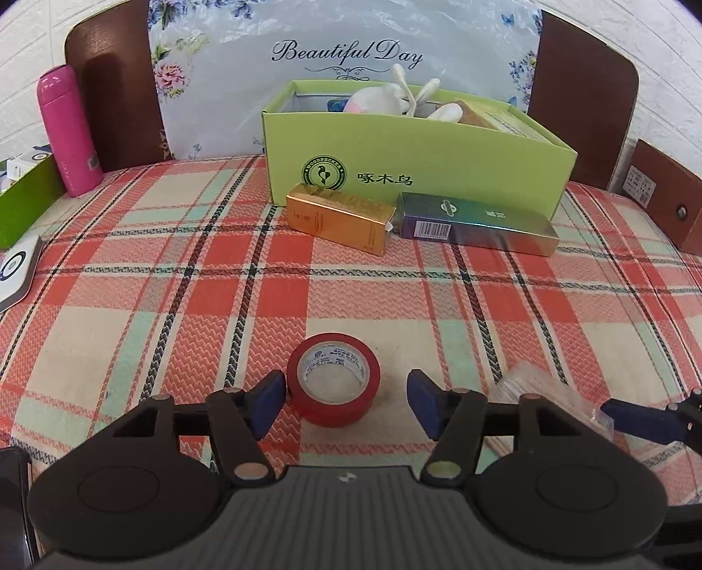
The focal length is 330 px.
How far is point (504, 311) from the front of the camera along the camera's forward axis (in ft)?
0.678

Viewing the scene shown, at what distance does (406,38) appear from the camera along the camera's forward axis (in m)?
0.279

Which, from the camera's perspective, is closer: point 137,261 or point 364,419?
point 364,419

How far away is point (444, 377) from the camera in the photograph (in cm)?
17.1

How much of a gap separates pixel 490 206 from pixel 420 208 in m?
0.071

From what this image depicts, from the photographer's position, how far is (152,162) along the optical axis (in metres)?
0.376

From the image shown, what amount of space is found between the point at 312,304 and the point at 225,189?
0.577 feet

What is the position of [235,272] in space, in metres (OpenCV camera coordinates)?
(-0.079, -0.017, 0.221)

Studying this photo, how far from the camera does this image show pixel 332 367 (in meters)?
0.159

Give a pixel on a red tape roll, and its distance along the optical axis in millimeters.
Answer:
(334, 386), 152 millimeters

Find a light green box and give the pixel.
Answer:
[417,145]

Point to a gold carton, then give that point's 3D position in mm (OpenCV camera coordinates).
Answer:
(342, 217), at (-3, -56, 226)

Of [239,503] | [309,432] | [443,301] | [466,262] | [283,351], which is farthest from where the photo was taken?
[466,262]

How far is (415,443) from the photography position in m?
0.146

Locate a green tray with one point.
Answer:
(22,197)

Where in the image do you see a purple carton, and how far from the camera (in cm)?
[474, 224], 23.9 cm

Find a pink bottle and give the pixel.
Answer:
(68, 132)

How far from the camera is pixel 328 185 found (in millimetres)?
258

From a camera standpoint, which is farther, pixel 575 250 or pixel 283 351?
pixel 575 250

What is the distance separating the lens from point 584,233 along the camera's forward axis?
28.8 cm

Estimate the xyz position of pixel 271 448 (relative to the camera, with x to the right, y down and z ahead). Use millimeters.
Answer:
(-36, 73, 142)

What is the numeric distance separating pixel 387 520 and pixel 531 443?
0.140 feet

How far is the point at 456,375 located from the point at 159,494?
6.26 inches
